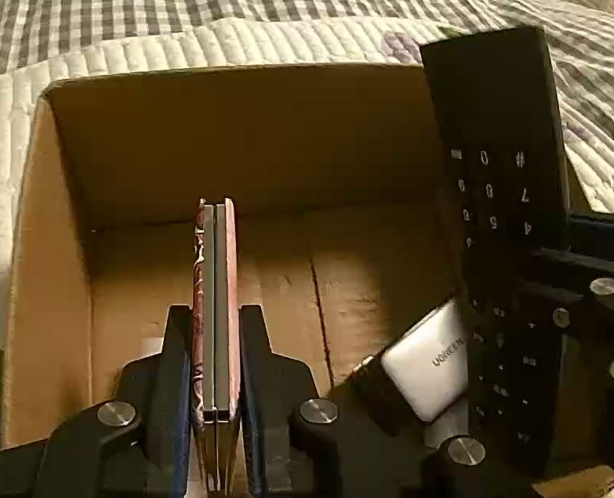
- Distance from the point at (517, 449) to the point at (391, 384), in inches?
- 2.8 inches
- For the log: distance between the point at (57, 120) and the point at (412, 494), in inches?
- 7.0 inches
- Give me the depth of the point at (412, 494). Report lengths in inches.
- 2.9 inches
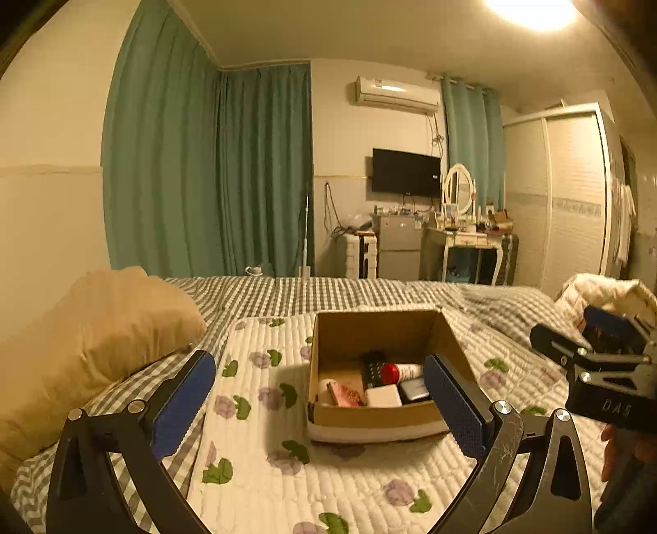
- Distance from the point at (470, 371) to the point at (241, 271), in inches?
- 97.7 inches
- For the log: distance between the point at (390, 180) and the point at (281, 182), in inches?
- 42.0 inches
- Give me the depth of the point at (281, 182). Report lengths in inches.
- 91.4 inches
